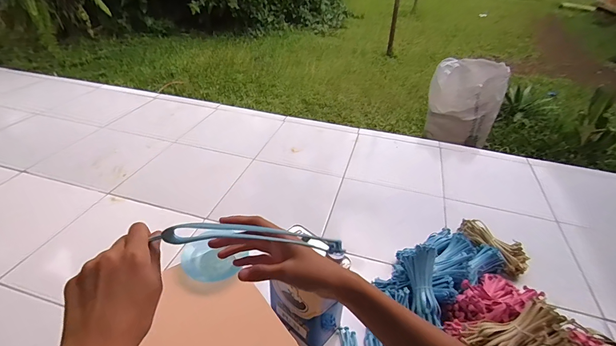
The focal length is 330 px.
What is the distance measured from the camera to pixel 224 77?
257.1cm

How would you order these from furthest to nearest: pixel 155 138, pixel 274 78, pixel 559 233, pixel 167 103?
pixel 274 78 → pixel 167 103 → pixel 155 138 → pixel 559 233

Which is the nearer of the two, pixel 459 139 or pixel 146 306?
pixel 146 306

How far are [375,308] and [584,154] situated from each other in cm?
225.9

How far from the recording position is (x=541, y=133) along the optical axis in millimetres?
1951

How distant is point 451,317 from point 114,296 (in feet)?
2.540

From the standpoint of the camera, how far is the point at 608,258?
1108 millimetres

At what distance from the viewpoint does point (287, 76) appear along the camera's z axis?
2.712 meters

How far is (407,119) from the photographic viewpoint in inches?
89.68

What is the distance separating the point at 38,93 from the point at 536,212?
256.8cm

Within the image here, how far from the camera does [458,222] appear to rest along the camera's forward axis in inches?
44.02

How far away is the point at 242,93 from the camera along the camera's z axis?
2397 millimetres

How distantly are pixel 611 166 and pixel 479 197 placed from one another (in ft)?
3.626

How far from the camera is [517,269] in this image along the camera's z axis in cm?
93.0

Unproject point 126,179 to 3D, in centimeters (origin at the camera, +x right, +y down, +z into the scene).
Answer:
(-68.1, 2.5, 123.6)

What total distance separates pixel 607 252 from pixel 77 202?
1.815m

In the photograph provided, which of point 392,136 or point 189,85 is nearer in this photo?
point 392,136

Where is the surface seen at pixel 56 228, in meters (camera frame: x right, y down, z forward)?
(-0.839, 0.184, 1.098)

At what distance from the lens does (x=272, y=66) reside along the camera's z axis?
2804mm

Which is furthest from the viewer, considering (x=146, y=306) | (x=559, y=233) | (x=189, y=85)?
(x=189, y=85)

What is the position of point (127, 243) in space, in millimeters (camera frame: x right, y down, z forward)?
(-162, 63, 296)

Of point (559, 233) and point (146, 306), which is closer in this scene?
point (146, 306)

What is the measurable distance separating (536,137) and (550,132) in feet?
0.255
